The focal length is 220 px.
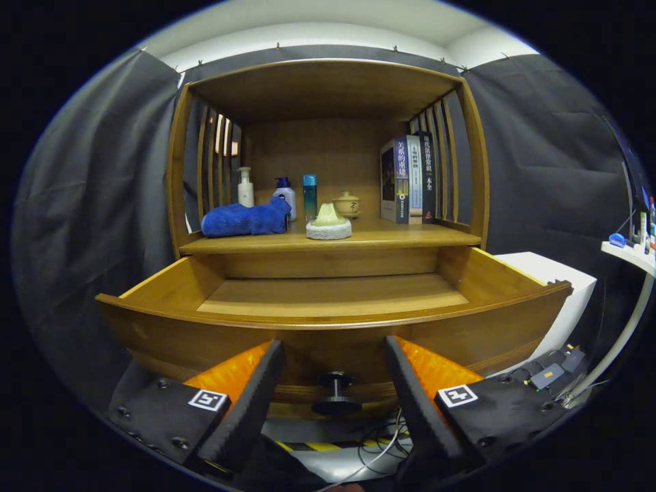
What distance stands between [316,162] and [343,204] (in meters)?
0.197

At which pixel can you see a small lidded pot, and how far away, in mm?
(346,204), 612 mm

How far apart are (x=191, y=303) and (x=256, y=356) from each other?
0.995ft

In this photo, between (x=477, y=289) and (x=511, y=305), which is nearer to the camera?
(x=511, y=305)

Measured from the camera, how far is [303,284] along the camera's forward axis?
474 millimetres

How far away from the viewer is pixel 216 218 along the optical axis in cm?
39.6

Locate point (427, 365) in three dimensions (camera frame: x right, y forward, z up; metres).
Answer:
(0.056, 0.099, -0.076)

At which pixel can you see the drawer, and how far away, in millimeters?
(328, 321), 148 millimeters

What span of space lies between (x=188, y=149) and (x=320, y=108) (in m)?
0.889

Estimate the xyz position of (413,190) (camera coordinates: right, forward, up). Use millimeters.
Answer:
(208, 509, 159)

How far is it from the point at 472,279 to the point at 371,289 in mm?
203

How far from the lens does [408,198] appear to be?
51.7 centimetres

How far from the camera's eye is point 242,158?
646 mm

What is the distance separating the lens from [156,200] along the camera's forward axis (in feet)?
2.881

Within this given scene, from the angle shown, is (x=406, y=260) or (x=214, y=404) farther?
(x=406, y=260)

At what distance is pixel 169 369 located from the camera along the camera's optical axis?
15.6 centimetres

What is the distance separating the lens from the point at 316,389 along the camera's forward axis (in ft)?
0.502

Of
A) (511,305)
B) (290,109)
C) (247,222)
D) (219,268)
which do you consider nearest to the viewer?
(511,305)

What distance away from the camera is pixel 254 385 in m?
0.085
